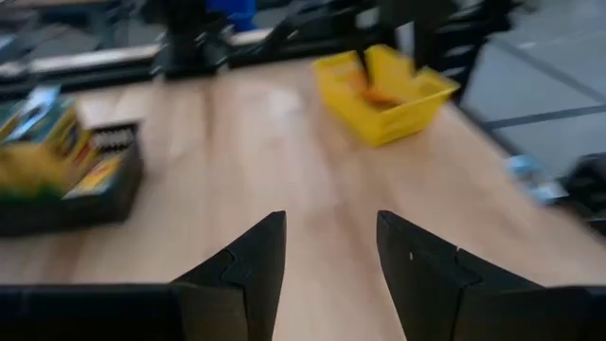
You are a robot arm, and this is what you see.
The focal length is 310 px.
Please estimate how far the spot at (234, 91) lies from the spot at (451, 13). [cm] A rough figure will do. approx. 33 cm
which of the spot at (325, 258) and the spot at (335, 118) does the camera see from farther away the spot at (335, 118)
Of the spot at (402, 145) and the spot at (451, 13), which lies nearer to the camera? the spot at (451, 13)
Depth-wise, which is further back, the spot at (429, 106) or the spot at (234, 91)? the spot at (234, 91)
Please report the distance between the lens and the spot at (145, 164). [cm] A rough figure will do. approx. 36 cm
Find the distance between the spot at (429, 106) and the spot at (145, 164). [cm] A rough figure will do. approx. 34 cm
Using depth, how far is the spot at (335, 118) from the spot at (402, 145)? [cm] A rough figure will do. approx. 10 cm
